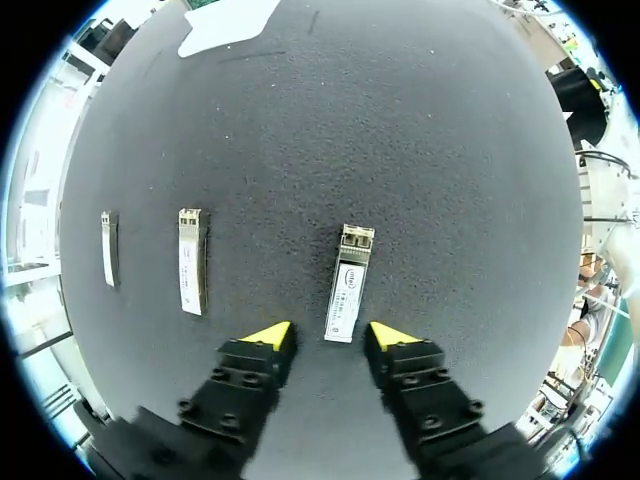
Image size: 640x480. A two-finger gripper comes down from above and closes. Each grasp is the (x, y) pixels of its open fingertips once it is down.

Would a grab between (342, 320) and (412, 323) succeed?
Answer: No

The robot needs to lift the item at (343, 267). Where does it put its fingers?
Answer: [[307, 280], [383, 291]]

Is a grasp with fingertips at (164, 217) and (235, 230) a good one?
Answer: Yes

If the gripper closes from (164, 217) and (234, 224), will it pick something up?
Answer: Yes

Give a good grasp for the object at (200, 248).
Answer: [[169, 259], [219, 267]]

